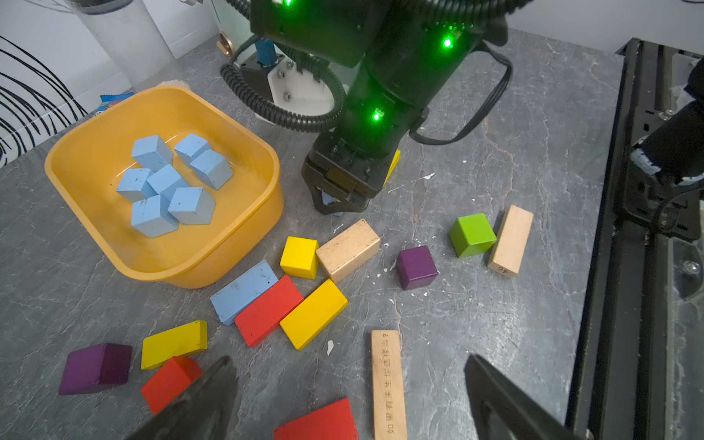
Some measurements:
Nudge the blue block at (135,190) a little leftward in the picture: are the red block at (257,321) and the blue block at (135,190) then further apart or closer together? Further apart.
If the items were listed from top to bottom as they appear in the image, would the blue block at (135,190) come after the light-blue block at (243,290)? No.
Dragging a cursor across the photo from the right edge to the left edge, which would it pass first, the light-blue block at (243,290) or the blue block at (135,190)? The light-blue block.
If the items were numbered upward starting from the bottom of the picture, which of the blue block at (135,190) or the light-blue block at (243,290) gets the smaller number? The light-blue block.
